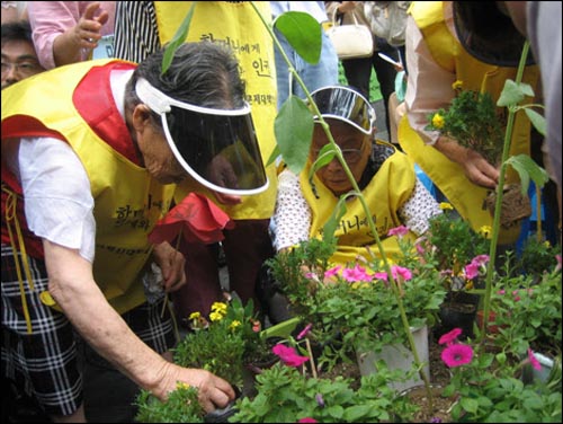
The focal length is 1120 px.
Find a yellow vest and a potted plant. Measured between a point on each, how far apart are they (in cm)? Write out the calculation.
Yellow vest: at (355, 214), depth: about 272.4 cm
Potted plant: at (364, 306), depth: about 190.6 cm
Difference across the image: about 15.8 cm
Depth difference = 272.4 - 190.6 = 81.8 cm
Distance = sqrt(difference across the image^2 + depth difference^2) = sqrt(15.8^2 + 81.8^2) = 83.3 cm
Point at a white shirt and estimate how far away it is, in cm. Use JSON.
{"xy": [62, 187], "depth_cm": 205.7}
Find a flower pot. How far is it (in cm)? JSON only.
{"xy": [398, 359], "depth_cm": 191.9}
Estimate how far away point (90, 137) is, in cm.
214.9
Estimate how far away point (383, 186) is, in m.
2.755
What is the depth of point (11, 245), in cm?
229.9
